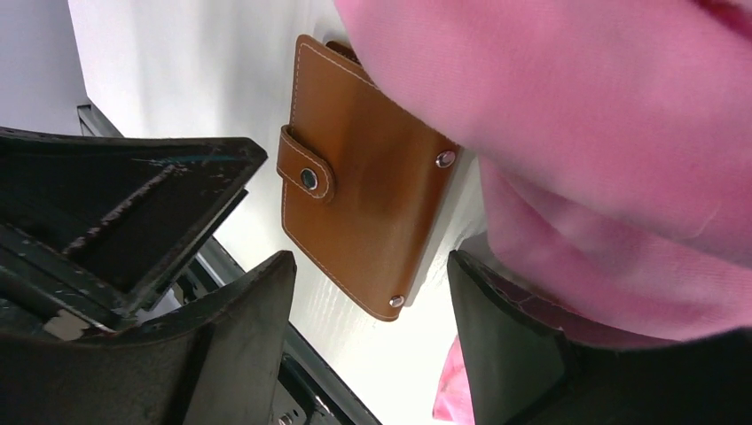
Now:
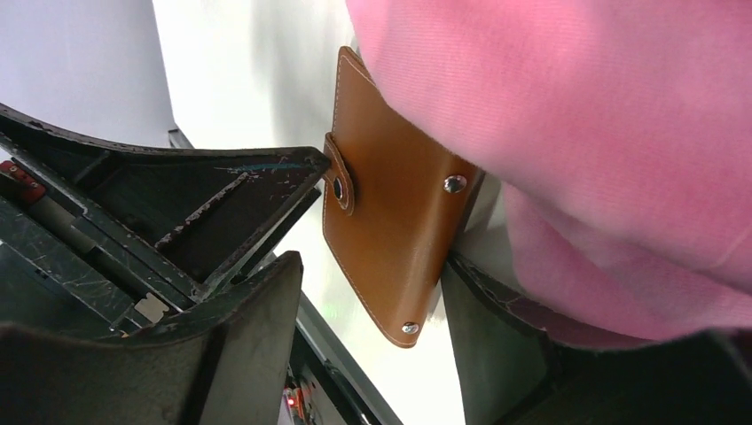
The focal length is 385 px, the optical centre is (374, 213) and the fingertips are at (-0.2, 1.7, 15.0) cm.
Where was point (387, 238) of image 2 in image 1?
[367, 223]
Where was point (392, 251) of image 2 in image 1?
[372, 234]
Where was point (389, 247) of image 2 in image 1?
[368, 230]
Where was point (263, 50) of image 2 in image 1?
[215, 43]
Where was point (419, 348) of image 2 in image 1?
[400, 320]
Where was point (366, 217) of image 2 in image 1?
[342, 204]
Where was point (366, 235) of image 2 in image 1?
[341, 222]
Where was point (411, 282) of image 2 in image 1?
[395, 259]
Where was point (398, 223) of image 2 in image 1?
[380, 207]
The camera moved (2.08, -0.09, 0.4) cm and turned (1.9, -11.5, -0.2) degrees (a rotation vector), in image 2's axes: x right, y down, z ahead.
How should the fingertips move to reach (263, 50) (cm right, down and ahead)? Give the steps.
Match in image 1: (215, 43)
Lens distortion: small
With the camera's turn undone = (215, 43) rotated by (-1.9, 11.5, 0.2) degrees = (302, 67)
Disparity in x = 302 − 263 = 39 px
Pixels from centre = 302 − 374 = -72 px
Depth = (focal length × move right − pixels from centre × move ahead) ÷ disparity = (385 × 2.08 − (-72) × 0.4) ÷ 39 = (800.8 − (-28.8)) ÷ 39 = 829.6 ÷ 39 = 21.3 cm
Right of the camera = (x − centre x) × depth ÷ focal length = (263 − 374) × 21.3 ÷ 385 = -6.1 cm
Down from the camera = (y − centre y) × depth ÷ focal length = (50 − 213) × 21.3 ÷ 385 = -9.0 cm
From the fingertips = (right, down, depth) − fingertips = (-6.1, -9.0, 21.3) − (-0.2, 1.7, 15.0) = (-5.9, -10.7, 6.3) cm
Between the fingers? no
